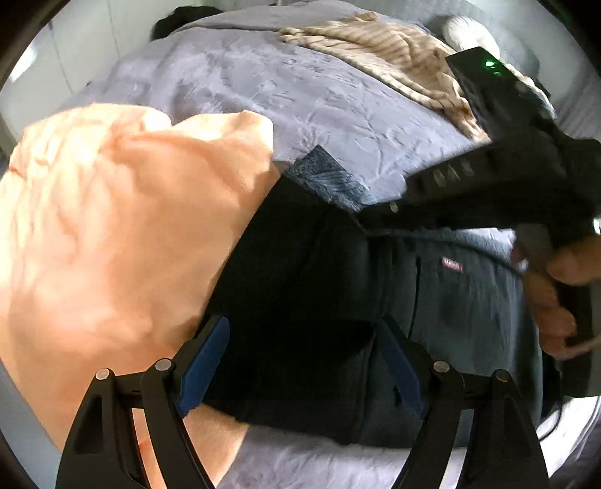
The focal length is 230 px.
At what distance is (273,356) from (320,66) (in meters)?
0.39

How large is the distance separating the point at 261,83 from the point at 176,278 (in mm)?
260

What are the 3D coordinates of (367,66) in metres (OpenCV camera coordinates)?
(0.114, -0.336, 0.296)

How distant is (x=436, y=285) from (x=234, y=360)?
0.13 m

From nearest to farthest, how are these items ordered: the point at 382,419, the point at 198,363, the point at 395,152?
the point at 198,363 < the point at 382,419 < the point at 395,152

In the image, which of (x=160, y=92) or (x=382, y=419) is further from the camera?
(x=160, y=92)

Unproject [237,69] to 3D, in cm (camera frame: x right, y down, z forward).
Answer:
(-9.4, -27.2, 24.7)

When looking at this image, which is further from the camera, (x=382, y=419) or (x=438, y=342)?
(x=438, y=342)

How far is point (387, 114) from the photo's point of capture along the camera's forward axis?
0.750 ft

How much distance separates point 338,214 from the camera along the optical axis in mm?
143

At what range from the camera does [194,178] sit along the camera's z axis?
13.3 cm

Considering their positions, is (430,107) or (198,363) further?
(430,107)

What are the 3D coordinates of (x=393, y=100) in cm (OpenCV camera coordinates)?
(12.7, -21.7, 25.2)

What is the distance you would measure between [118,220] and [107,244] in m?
0.02

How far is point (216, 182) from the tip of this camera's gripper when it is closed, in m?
0.10

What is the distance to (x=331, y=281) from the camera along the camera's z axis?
0.13 metres

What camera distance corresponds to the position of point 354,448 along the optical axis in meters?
0.10

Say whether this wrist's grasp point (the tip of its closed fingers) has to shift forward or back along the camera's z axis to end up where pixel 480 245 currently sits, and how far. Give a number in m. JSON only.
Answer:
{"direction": "forward", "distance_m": 0.027}

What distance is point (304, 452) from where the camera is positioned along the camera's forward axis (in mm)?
99

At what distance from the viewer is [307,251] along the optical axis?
0.13 m

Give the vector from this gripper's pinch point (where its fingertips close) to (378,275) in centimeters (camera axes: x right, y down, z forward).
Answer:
(4.6, -2.3, 0.4)

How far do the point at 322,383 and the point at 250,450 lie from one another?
0.201 feet

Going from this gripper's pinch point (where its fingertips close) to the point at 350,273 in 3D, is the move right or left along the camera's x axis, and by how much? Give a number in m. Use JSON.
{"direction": "right", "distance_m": 0.027}

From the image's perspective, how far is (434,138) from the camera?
228mm

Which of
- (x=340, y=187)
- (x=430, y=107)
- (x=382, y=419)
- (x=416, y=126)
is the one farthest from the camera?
(x=430, y=107)

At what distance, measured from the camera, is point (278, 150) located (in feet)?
0.60
